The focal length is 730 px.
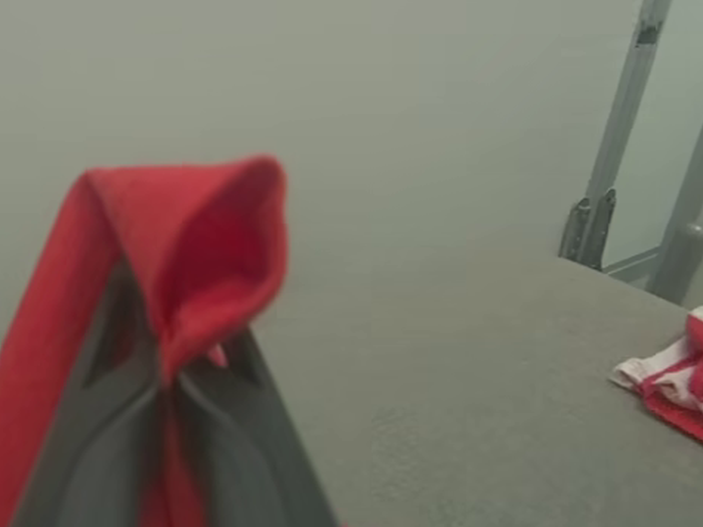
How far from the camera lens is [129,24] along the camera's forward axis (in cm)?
63.4

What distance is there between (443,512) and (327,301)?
0.229 meters

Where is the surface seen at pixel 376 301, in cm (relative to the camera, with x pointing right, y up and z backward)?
(1.7, -2.9, -59.3)

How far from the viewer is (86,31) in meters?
0.609

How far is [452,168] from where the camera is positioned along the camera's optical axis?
102.2cm

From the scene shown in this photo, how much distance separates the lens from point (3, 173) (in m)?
0.617

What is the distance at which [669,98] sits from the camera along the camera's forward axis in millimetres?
1180

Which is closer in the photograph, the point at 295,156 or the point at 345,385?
the point at 345,385

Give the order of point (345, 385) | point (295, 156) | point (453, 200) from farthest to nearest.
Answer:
point (453, 200) > point (295, 156) > point (345, 385)

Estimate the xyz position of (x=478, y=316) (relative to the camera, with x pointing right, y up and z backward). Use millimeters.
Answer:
(92, -39, -587)

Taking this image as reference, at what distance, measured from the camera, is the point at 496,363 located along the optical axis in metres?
0.527

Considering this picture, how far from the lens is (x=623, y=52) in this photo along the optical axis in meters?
1.158

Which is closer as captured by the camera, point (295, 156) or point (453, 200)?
point (295, 156)

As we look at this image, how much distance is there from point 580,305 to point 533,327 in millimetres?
67

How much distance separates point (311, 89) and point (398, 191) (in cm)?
22.0

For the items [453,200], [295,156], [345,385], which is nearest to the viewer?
[345,385]

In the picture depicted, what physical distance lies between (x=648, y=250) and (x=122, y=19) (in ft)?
3.117

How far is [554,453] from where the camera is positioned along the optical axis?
0.445m

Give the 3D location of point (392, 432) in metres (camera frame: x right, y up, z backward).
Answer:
(0.021, -0.096, -0.436)

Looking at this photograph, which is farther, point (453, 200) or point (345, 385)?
point (453, 200)

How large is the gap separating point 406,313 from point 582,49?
0.671 m

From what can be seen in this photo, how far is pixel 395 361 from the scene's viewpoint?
0.508 m

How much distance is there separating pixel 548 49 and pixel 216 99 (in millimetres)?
513
